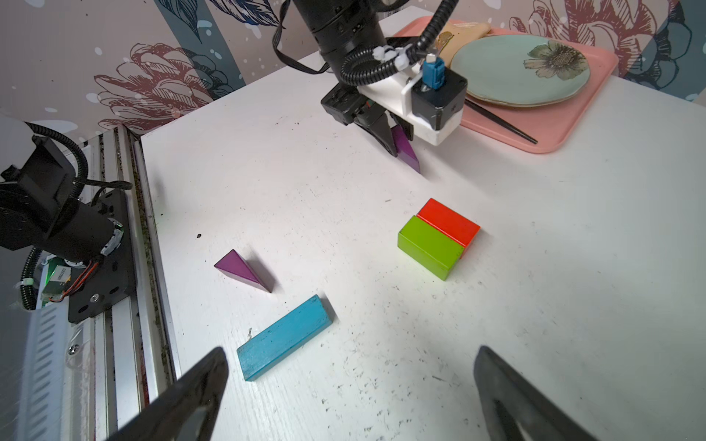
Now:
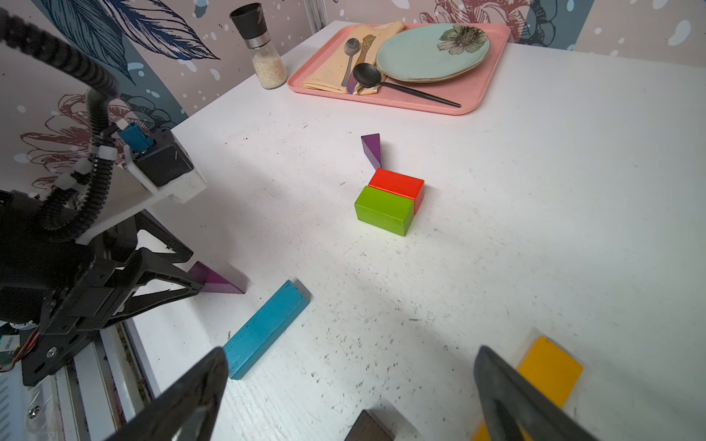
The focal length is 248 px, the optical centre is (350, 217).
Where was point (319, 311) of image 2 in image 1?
[340, 336]
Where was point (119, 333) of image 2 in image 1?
[152, 293]
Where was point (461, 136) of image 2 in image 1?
[530, 180]
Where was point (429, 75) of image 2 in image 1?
[508, 97]
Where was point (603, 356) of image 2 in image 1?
out of view
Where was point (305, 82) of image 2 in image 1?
hidden
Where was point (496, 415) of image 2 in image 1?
on the gripper
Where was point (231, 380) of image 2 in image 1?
[243, 381]
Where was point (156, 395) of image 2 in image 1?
[175, 366]
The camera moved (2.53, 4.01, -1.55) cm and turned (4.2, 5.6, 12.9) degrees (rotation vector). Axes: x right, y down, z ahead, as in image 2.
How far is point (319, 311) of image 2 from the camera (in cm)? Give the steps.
Match in image 1: (340, 336)
Lens distortion: small, but non-square pixels can throw off triangulation
Depth by eye ~ 25.2 cm
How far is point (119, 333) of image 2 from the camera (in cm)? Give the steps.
Match in image 1: (152, 293)
Lens distortion: small, but non-square pixels can throw off triangulation
Depth by eye ~ 30.0 cm
